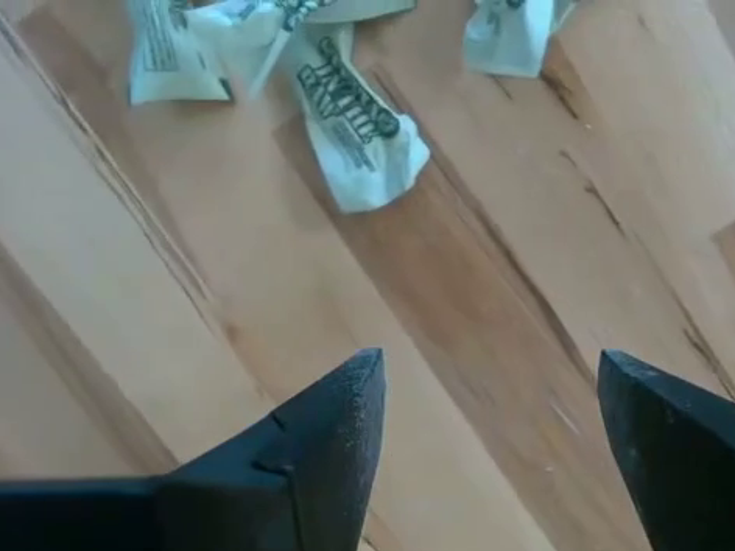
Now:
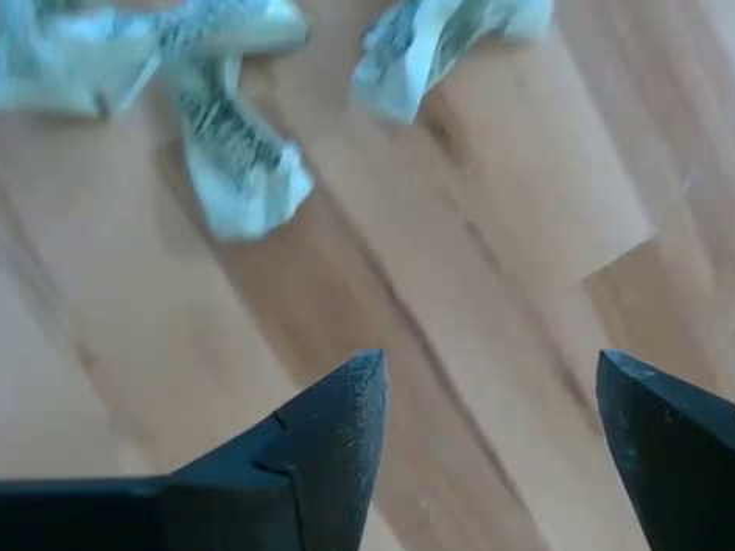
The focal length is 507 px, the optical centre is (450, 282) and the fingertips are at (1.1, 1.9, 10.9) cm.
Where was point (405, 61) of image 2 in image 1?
[525, 11]
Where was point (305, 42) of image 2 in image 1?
[414, 4]
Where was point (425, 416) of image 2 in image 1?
[549, 383]
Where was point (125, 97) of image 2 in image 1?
[255, 79]
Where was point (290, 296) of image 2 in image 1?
[411, 266]
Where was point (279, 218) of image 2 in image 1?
[399, 189]
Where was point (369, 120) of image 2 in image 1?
[484, 81]
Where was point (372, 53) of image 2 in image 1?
[484, 7]
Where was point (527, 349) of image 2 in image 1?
[653, 311]
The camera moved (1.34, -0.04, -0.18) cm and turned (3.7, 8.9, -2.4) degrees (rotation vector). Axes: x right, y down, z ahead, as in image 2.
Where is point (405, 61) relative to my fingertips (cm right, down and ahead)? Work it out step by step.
In image 1: (525, 11)
Lens distortion: small
Corrected for the turn = (525, 11) rotated by (-3.7, -8.9, 2.4) degrees = (455, 56)
Shift in x = 455 - 405 = 50 px
Pixels from centre = 455 - 450 = 5 px
Depth = (focal length · move right - pixels from centre · move ahead) / shift = (507 · 1.34 - 5 · (-0.18)) / 50 = (679.38 - (-0.9)) / 50 = 680.28 / 50 = 13.6 cm
Right of the camera = (x - centre x) · depth / focal length = (405 - 450) · 13.6 / 507 = -1.2 cm
Down from the camera = (y - centre y) · depth / focal length = (61 - 282) · 13.6 / 507 = -5.9 cm
Offset = (right, down, depth) - fingertips = (-1.2, -5.9, 13.6) - (1.1, 1.9, 10.9) = (-2.3, -7.8, 2.7) cm
If I closed now, would that point be between the fingertips? no
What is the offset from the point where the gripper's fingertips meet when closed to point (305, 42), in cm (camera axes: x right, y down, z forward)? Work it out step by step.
In image 1: (414, 4)
Lens distortion: small
Corrected for the turn = (414, 4) rotated by (-3.7, -8.9, 2.4) degrees = (347, 37)
Shift in x = 347 - 305 = 42 px
Pixels from centre = 347 - 450 = -103 px
Depth = (focal length · move right - pixels from centre · move ahead) / shift = (507 · 1.34 - (-103) · (-0.18)) / 42 = (679.38 - 18.54) / 42 = 660.84 / 42 = 15.7 cm
Right of the camera = (x - centre x) · depth / focal length = (305 - 450) · 15.7 / 507 = -4.5 cm
Down from the camera = (y - centre y) · depth / focal length = (42 - 282) · 15.7 / 507 = -7.4 cm
Offset = (right, down, depth) - fingertips = (-4.5, -7.4, 15.7) - (1.1, 1.9, 10.9) = (-5.6, -9.3, 4.8) cm
If I closed now, would that point be between the fingertips? no
